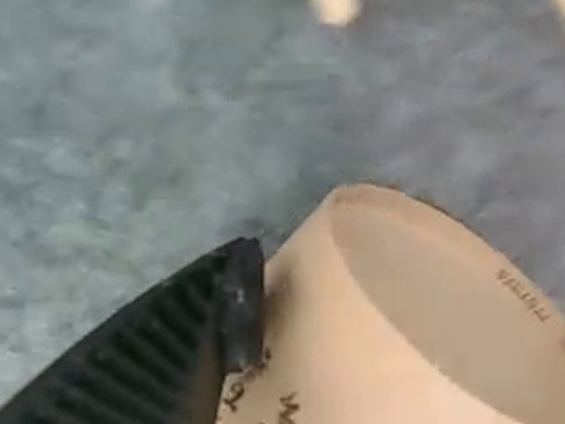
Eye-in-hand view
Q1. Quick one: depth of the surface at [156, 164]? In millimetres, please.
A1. roughly 136 millimetres

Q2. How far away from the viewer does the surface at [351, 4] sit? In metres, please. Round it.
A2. roughly 0.12 metres

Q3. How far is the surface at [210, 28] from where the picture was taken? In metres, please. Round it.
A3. roughly 0.12 metres

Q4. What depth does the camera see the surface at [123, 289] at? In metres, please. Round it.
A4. roughly 0.15 metres

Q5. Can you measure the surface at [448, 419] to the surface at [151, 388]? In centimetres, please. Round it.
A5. roughly 4 centimetres

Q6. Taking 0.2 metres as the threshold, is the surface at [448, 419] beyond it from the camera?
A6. no

